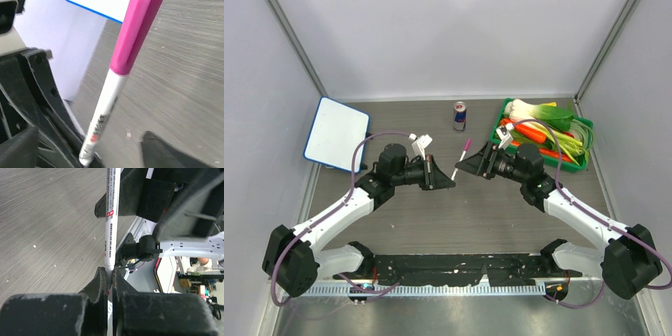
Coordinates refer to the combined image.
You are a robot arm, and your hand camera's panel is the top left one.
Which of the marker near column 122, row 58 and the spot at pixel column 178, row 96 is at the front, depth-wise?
the marker near column 122, row 58
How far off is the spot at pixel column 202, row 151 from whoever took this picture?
approximately 33.7 centimetres
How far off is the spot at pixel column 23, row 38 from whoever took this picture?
approximately 68.7 centimetres
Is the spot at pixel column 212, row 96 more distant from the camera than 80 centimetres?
no
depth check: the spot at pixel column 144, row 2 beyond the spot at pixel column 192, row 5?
no
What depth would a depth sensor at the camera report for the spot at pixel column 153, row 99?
approximately 45.0 centimetres
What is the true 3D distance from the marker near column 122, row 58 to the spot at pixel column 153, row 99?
approximately 35.3 centimetres
